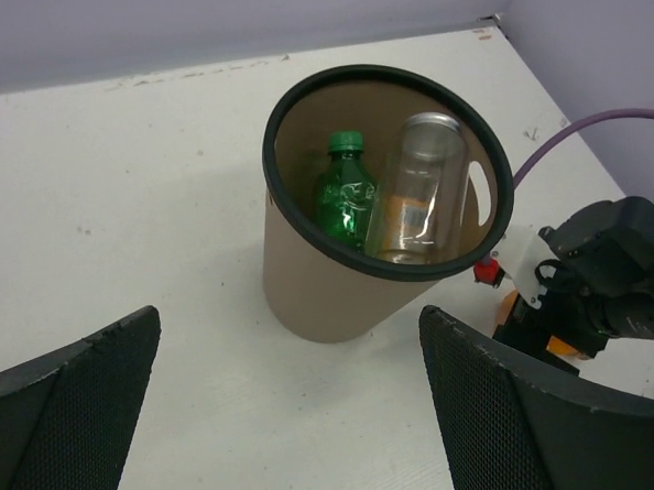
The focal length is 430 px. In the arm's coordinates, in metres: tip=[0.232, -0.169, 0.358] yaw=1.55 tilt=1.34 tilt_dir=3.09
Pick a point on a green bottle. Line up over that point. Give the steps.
Green bottle: at (344, 193)
Where the gripper would land: (245, 440)
Offset right in the picture ≈ 0.065 m
Offset up in the picture ≈ 0.183 m
Picture right, in the arm's axes = (cos(yaw), sin(yaw)) = (cos(1.55), sin(1.55)) = (0.021, 1.000)
Picture up, in the arm's axes = (-sin(yaw), cos(yaw)) = (-1.000, 0.021)
Move = offset right × picture right + offset up × picture up = 0.065 × (0.021, 1.000) + 0.183 × (-1.000, 0.021) = (-0.182, 0.069) m
Goal = tip + move = (0.232, -0.169) + (-0.182, 0.069) = (0.050, -0.100) m
Distance to move = √((-0.182)² + 0.069²) = 0.195 m
Already lined up (within 0.02 m)? 0.195 ≥ 0.02, so no
